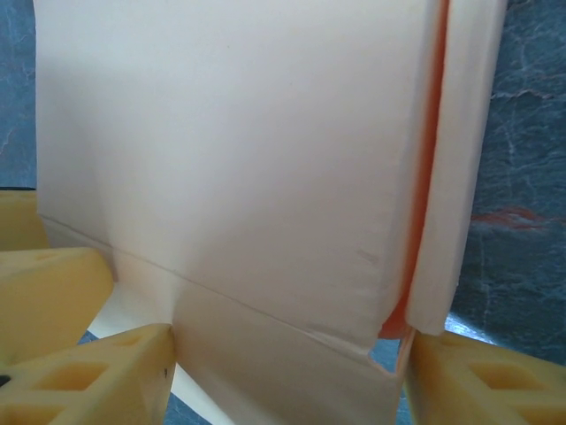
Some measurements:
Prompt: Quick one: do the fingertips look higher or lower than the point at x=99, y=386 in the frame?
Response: higher

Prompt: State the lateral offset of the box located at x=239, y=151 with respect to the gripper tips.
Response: 0.011 m to the left

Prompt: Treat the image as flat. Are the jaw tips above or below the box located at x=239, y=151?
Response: below

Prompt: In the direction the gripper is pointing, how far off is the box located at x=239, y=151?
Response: roughly 0.008 m

